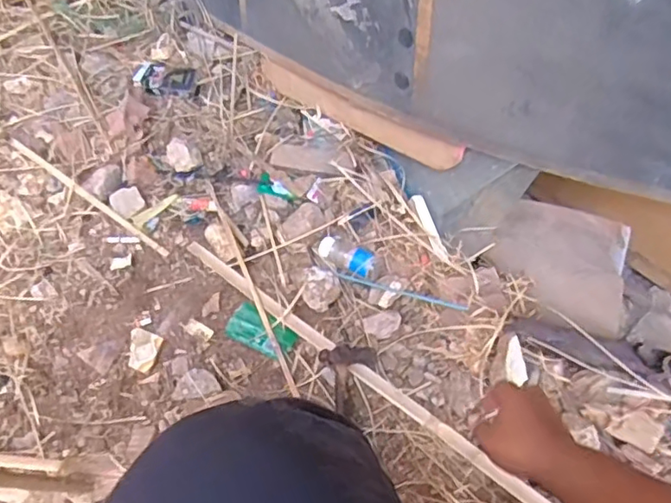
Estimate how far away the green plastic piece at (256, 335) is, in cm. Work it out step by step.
Endpoints: (232, 314), (291, 350)
True size ≈ 9.8 cm
Apparent size = sqrt((291 - 232)^2 + (350 - 314)^2) = 69 px
Focal length ≈ 590 px
Distance = focal length * true size / apparent size = 590 * 9.8 / 69 = 83.8 cm
